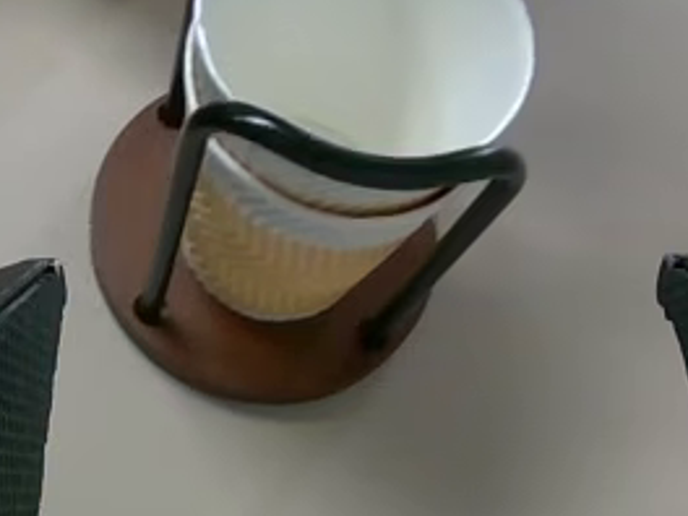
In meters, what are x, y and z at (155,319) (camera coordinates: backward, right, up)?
(-0.288, -0.053, -0.017)

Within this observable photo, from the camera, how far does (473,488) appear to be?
1.010ft

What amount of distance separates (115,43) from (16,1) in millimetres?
36

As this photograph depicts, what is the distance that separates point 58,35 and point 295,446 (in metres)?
0.154

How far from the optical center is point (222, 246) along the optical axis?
0.254 metres

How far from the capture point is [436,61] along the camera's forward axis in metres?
0.248

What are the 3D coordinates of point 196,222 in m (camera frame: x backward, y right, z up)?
(-0.257, -0.037, 0.009)

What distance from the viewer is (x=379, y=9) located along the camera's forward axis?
246 mm

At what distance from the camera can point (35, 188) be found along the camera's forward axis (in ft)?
1.007

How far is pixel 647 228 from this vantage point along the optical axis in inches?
14.16

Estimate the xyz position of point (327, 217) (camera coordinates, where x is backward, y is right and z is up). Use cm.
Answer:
(-22.0, -0.4, 0.9)

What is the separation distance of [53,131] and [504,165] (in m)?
0.164

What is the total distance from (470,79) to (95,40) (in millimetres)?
148

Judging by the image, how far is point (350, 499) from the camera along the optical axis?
29.7 centimetres

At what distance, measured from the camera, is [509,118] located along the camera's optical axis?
0.219 meters

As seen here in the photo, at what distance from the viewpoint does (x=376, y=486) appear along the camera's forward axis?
0.986ft

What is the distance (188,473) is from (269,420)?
0.028 metres

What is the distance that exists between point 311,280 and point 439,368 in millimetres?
77
